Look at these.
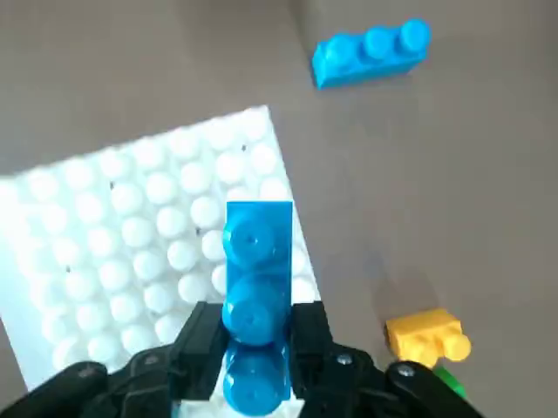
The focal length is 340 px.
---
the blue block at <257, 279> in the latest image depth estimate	13 centimeters
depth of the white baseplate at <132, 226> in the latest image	30 centimeters
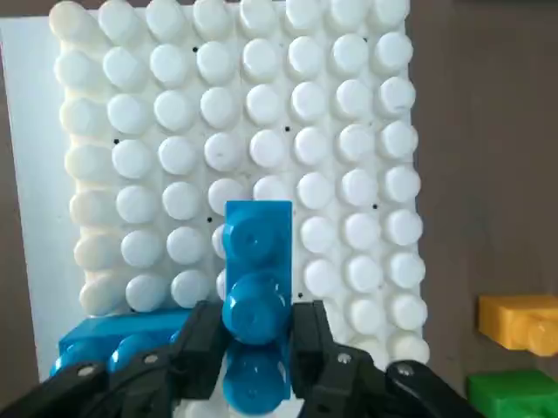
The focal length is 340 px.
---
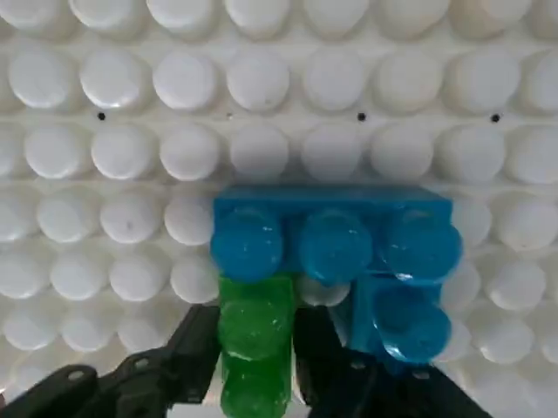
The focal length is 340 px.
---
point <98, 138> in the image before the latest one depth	23 centimeters
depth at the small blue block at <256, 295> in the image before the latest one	12 centimeters
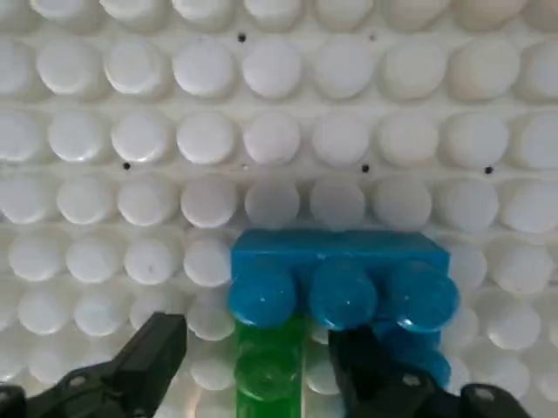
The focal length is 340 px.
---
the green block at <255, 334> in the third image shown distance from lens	12 centimeters
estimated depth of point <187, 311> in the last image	18 centimeters
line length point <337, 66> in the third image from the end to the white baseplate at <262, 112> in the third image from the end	6 centimeters
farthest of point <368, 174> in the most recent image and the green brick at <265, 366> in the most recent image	point <368, 174> in the most recent image
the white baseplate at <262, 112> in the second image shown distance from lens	24 centimeters
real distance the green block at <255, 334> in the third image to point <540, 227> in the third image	14 centimeters
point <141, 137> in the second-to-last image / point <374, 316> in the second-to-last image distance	13 centimeters
